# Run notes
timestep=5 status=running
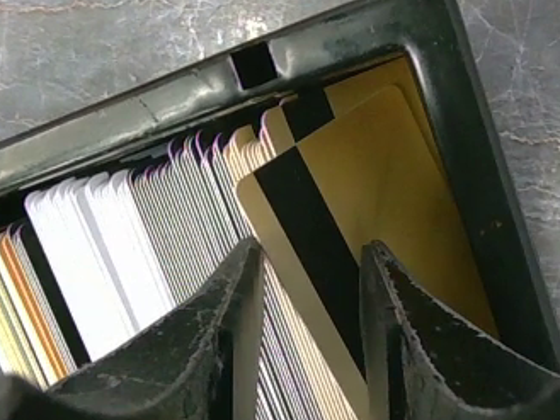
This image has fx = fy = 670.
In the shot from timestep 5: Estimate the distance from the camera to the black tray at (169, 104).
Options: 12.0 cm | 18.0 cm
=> 12.0 cm
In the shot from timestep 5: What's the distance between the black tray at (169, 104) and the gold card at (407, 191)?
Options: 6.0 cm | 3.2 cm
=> 6.0 cm
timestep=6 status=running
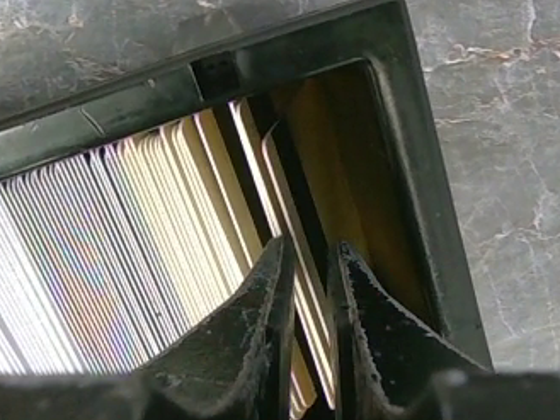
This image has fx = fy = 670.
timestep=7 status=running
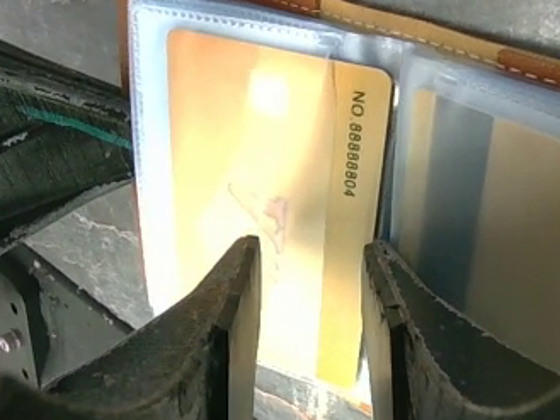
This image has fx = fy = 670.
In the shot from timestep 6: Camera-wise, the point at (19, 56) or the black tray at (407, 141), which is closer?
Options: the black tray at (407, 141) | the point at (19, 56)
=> the black tray at (407, 141)
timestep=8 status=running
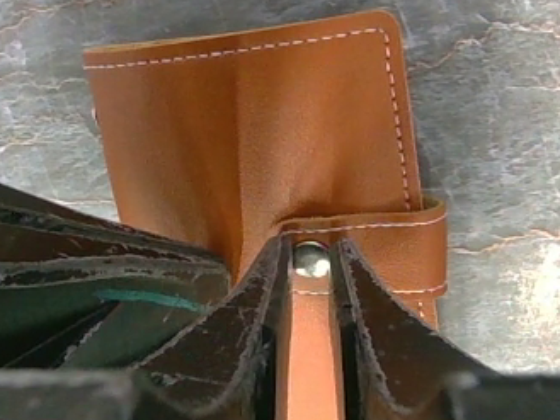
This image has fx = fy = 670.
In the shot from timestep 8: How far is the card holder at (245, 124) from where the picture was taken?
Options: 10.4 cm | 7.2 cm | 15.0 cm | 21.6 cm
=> 15.0 cm
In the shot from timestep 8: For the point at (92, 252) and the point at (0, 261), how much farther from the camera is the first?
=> 2.5 cm
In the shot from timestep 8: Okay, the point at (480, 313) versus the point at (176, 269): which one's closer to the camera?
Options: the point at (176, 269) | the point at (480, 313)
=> the point at (176, 269)
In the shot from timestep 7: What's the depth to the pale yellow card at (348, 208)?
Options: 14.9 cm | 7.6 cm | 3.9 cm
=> 14.9 cm
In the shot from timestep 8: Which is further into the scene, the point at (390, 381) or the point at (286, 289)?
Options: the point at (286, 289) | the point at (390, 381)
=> the point at (286, 289)
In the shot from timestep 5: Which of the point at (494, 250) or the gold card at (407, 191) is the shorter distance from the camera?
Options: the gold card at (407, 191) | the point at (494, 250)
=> the point at (494, 250)
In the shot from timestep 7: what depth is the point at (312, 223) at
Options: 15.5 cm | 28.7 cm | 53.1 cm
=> 15.5 cm
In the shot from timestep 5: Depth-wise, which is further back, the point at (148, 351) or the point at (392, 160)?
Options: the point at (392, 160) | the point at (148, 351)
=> the point at (392, 160)
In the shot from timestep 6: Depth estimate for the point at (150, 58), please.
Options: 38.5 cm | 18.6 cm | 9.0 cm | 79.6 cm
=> 18.6 cm
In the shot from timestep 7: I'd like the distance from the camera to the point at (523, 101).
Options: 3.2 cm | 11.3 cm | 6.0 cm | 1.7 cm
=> 11.3 cm
